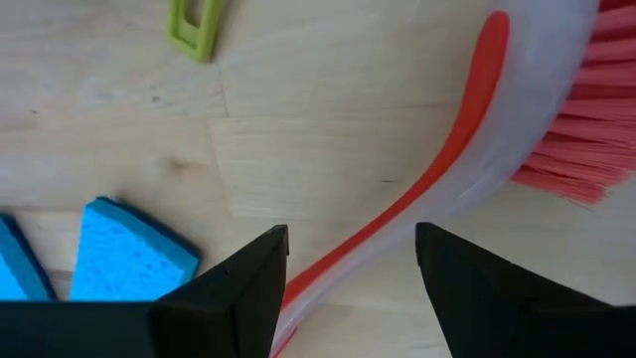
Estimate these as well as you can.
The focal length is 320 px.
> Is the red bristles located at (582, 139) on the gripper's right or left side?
right
